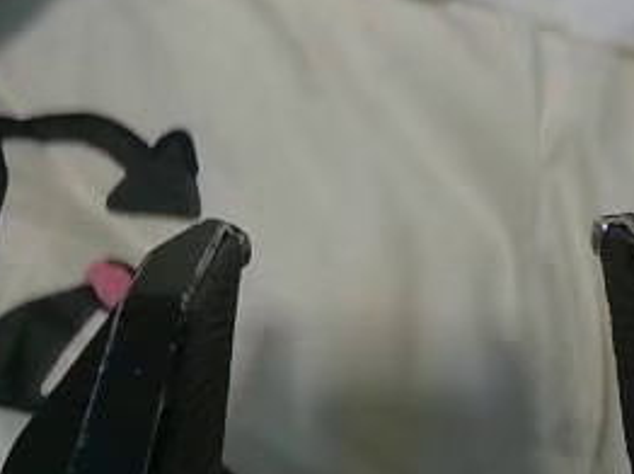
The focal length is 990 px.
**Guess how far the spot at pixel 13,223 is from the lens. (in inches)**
7.4in

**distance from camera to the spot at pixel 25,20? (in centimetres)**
20.0cm

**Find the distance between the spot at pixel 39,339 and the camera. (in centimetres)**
18.3cm

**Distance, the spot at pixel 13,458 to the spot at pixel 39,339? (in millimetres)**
109mm

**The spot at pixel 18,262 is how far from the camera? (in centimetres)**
18.5cm

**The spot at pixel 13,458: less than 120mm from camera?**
yes

